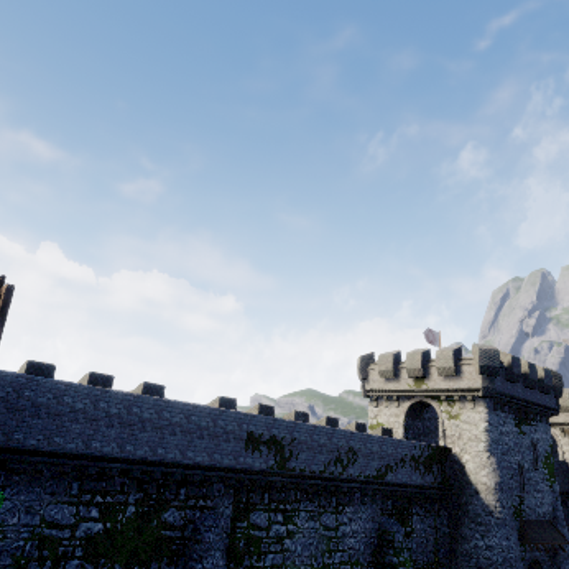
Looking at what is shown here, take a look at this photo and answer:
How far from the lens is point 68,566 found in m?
19.7

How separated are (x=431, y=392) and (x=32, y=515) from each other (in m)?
28.7

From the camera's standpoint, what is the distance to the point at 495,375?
3713cm

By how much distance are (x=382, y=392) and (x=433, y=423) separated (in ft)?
22.7

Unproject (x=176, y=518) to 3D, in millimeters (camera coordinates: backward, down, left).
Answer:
(-23143, 10104, 4749)

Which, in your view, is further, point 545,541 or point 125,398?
point 545,541

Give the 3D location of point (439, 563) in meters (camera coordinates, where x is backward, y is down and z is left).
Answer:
(-35.63, 17.66, -9.71)

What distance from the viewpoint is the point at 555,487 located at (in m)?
41.6

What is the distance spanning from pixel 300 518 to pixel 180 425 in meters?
9.19

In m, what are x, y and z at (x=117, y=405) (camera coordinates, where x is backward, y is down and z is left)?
(-21.49, 4.95, 6.92)

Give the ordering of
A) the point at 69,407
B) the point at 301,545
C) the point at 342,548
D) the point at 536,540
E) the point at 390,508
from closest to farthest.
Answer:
the point at 69,407
the point at 301,545
the point at 342,548
the point at 390,508
the point at 536,540

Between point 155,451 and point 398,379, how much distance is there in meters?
24.2

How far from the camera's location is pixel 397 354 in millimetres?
42809

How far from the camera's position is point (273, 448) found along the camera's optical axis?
26.9m

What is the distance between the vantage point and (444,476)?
121ft

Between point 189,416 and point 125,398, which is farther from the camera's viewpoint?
point 189,416

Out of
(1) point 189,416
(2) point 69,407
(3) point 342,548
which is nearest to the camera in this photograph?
(2) point 69,407

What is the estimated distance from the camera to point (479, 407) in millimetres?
37464

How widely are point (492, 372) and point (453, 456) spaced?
6.40 meters

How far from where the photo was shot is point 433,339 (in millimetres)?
50694

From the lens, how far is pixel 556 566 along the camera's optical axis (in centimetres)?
3915

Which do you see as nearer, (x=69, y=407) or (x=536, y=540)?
(x=69, y=407)

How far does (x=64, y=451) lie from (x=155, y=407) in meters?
4.16
